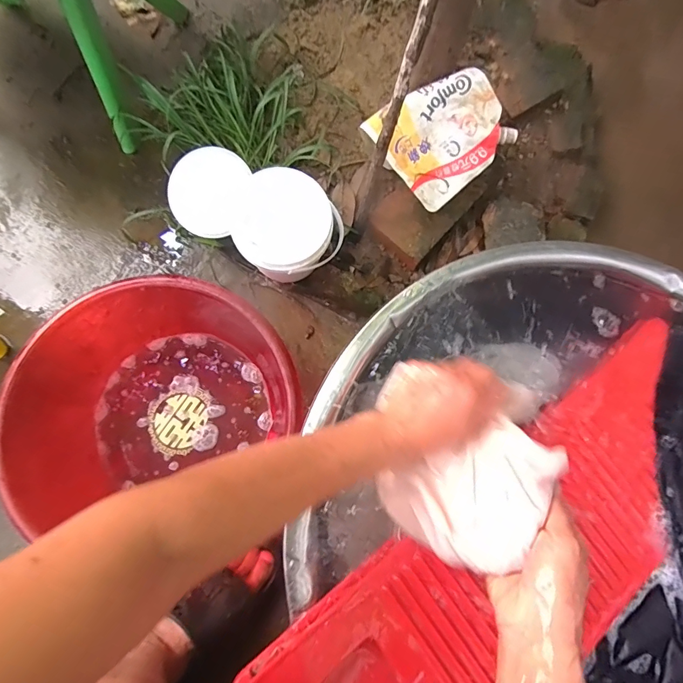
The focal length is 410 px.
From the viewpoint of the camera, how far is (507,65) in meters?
0.694

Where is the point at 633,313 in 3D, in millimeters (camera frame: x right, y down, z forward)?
(368, -35, 512)

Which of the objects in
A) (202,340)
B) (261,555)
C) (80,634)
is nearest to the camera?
(80,634)

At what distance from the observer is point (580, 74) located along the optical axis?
709mm

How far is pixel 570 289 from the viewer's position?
0.514 meters

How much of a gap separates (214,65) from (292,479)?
0.595 meters

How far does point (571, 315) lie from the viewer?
50.0 cm

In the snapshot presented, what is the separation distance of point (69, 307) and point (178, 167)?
0.798 ft

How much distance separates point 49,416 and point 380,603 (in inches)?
20.47

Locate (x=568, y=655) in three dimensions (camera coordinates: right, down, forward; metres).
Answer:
(0.153, 0.211, 0.274)

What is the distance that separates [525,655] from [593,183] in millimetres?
686

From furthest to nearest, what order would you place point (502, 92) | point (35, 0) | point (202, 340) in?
point (35, 0) > point (502, 92) > point (202, 340)

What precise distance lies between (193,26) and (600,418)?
93.7 centimetres

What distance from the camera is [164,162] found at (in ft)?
1.955

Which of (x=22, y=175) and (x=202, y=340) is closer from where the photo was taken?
(x=202, y=340)

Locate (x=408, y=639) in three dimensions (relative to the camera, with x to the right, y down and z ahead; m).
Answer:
(0.064, 0.285, 0.389)

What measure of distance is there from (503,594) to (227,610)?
363 mm

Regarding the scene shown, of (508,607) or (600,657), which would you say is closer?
(508,607)

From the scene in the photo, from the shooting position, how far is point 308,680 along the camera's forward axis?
0.365 meters

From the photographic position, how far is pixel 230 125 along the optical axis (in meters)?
0.607

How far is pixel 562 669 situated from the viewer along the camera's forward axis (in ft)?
0.891

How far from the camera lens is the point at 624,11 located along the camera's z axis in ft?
2.553

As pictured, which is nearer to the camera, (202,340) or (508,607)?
(508,607)
